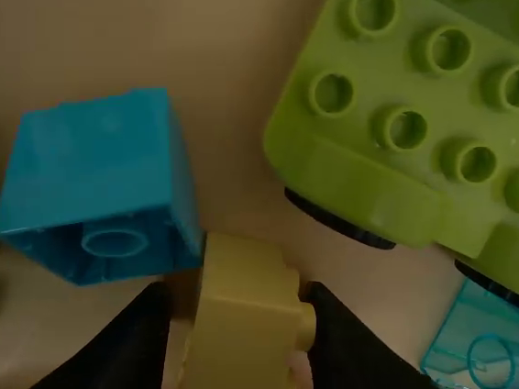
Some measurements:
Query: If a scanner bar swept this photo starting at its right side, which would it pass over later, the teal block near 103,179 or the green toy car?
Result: the teal block
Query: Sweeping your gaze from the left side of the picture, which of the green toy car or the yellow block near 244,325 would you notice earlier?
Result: the yellow block
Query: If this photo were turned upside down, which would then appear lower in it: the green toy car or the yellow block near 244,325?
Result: the green toy car
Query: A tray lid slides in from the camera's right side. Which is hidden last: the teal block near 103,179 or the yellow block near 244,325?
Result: the teal block
